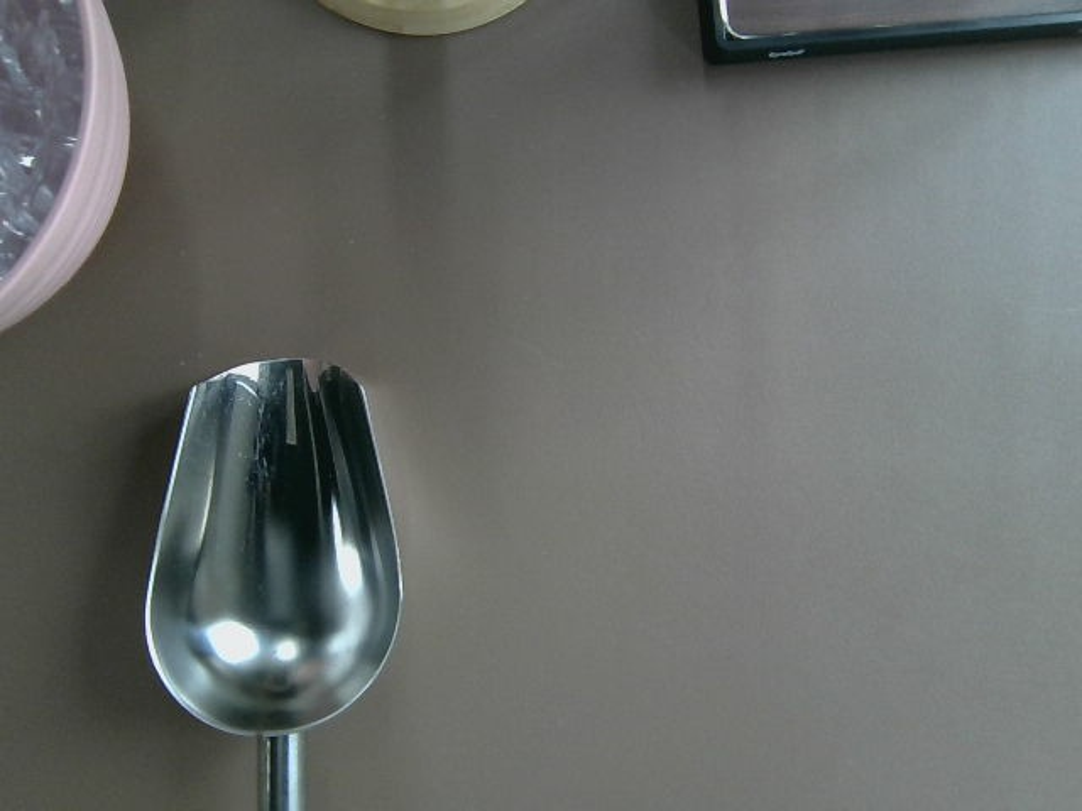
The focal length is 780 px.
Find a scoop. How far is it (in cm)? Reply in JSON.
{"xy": [276, 582], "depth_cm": 31.8}
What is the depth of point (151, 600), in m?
0.302
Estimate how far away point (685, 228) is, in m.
0.349
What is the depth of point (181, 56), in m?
0.333
